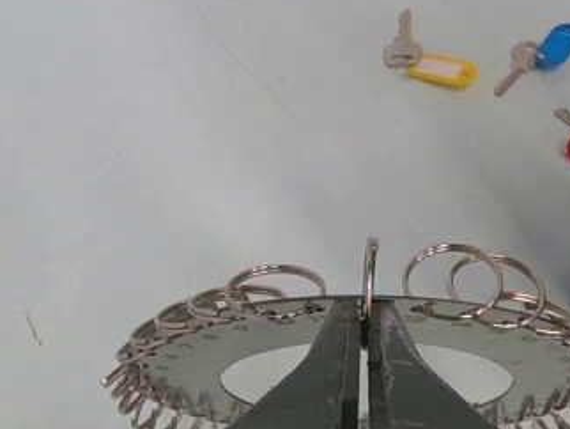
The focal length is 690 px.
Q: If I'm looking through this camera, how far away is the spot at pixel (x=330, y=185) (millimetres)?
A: 431 millimetres.
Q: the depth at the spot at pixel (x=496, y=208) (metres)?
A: 0.408 metres.
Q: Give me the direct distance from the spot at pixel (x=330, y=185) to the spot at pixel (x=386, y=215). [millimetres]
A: 41 millimetres.
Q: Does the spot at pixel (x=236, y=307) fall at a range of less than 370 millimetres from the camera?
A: Yes.
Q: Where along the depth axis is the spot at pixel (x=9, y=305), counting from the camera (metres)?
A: 0.419 metres.
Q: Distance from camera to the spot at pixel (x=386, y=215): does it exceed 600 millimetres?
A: No.
